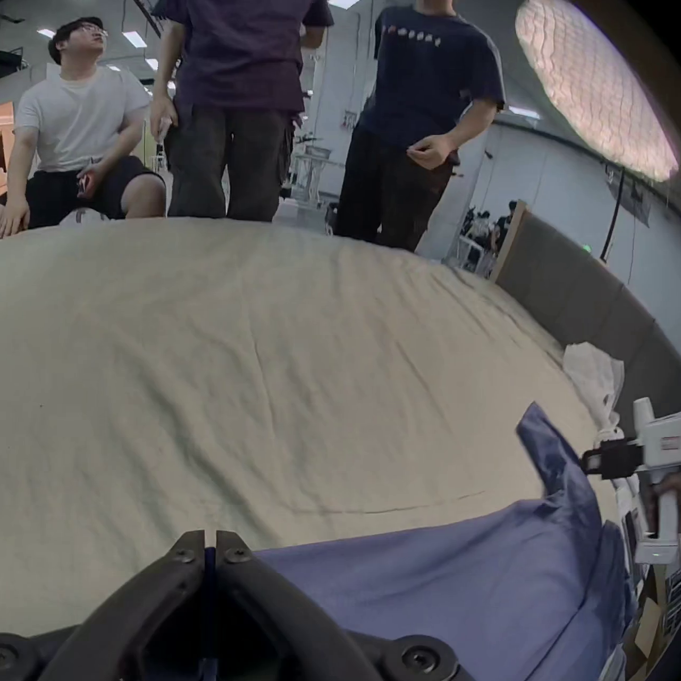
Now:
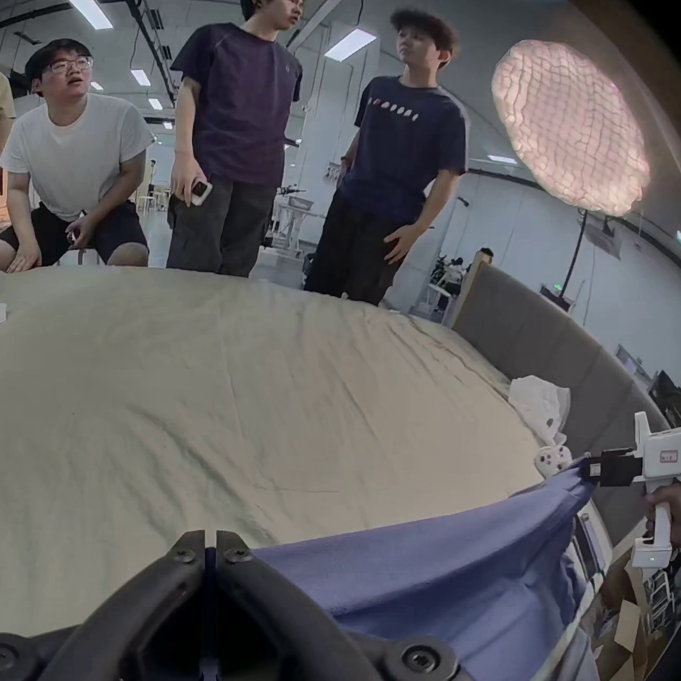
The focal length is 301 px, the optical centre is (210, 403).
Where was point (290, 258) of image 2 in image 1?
[311, 209]
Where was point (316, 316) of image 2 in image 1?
[352, 262]
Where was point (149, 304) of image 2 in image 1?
[150, 255]
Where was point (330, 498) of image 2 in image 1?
[397, 515]
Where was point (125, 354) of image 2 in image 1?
[115, 317]
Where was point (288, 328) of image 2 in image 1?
[323, 276]
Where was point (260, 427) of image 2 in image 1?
[298, 409]
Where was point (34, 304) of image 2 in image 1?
[17, 271]
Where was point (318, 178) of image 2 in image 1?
[334, 127]
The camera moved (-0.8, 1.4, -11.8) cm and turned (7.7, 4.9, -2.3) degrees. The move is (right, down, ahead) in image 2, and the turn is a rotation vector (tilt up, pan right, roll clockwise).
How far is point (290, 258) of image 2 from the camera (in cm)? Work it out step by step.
Match in image 1: (311, 209)
Lens distortion: too large to triangulate
Depth by eye ≈ 361.3 cm
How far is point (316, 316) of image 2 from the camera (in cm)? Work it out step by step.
Match in image 1: (352, 262)
Lens distortion: too large to triangulate
Depth by eye ≈ 76.6 cm
